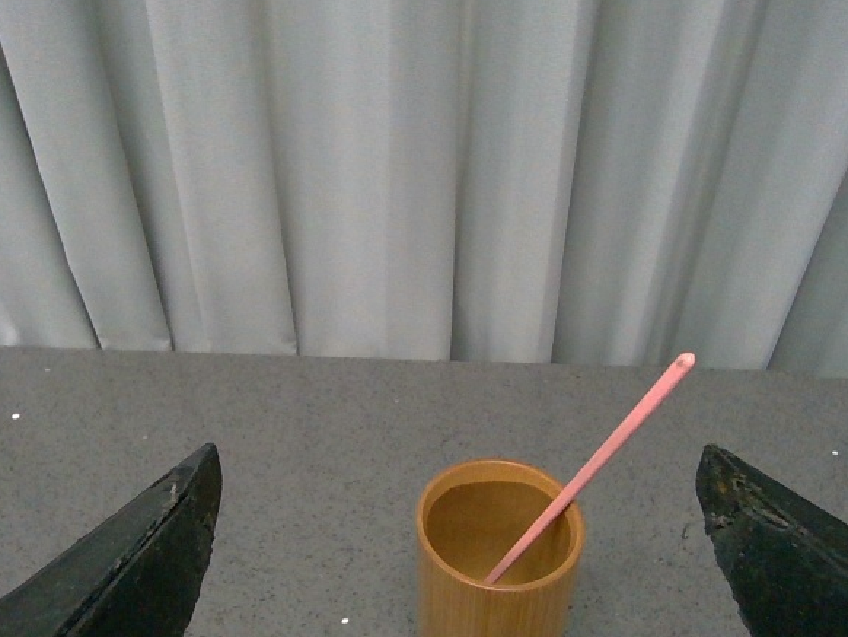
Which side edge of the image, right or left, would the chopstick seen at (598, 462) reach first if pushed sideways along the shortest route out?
right

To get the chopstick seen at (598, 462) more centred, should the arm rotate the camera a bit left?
no

